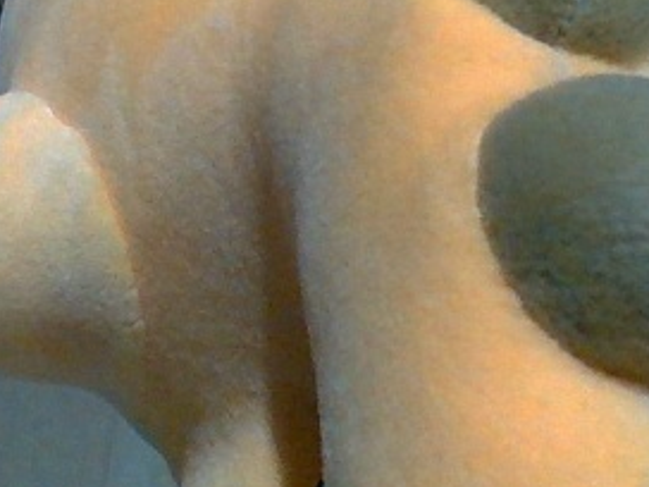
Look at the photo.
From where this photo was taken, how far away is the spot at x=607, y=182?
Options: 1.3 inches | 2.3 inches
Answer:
2.3 inches
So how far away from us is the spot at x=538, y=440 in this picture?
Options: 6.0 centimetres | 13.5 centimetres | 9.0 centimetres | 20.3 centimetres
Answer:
6.0 centimetres
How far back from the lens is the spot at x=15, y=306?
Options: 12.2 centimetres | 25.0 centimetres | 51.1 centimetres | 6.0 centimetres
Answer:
12.2 centimetres
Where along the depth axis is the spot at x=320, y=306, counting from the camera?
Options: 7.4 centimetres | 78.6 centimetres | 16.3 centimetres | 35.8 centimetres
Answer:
7.4 centimetres
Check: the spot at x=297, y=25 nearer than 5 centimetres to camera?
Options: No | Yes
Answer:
No
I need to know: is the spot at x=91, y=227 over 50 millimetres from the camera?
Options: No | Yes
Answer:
Yes
